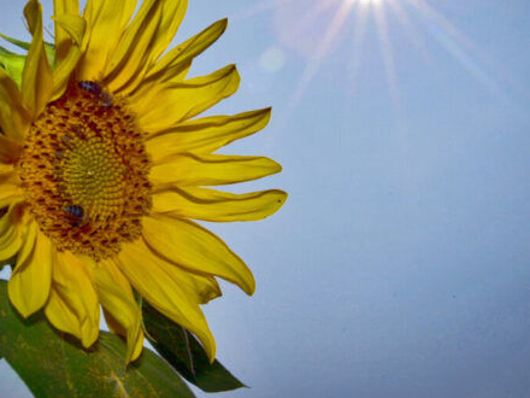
range to the flower center disc at (86, 173): 0.43 m
depth at the green leaf at (186, 352): 0.42 m
depth reading for the sunflower at (109, 161): 0.44 m
the flower center disc at (86, 173) → the green leaf at (186, 352) length: 0.10 m
the point at (188, 238) distance from lens: 0.44 m
distance camera to the point at (142, 30): 0.42 m
the point at (208, 210) camera depth: 0.44 m
